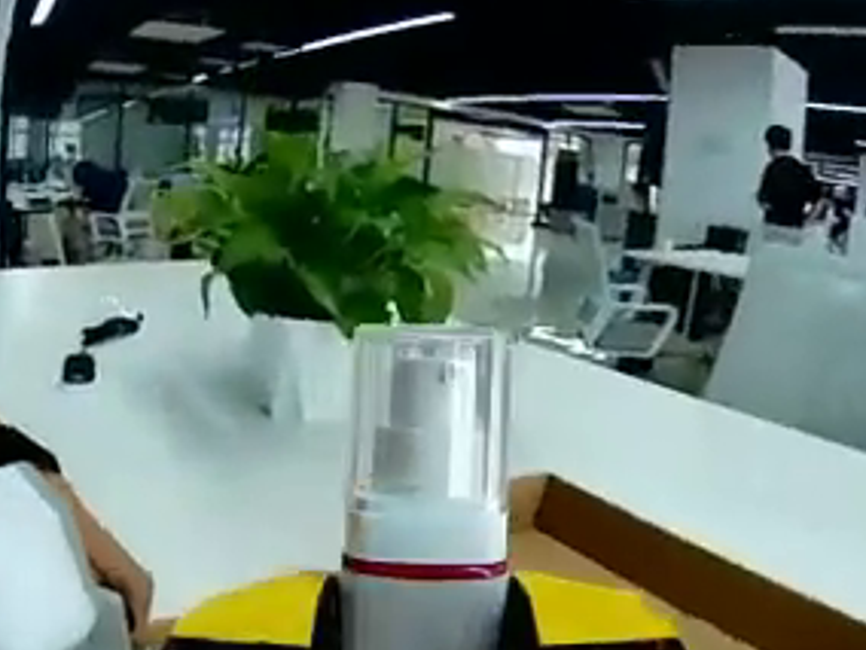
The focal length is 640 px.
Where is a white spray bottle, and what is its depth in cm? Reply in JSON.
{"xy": [425, 559], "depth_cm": 9.6}
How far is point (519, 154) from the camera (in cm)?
512.1
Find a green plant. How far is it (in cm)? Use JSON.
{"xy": [336, 239], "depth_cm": 67.3}
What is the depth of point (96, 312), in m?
1.148
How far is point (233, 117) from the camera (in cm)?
523.3
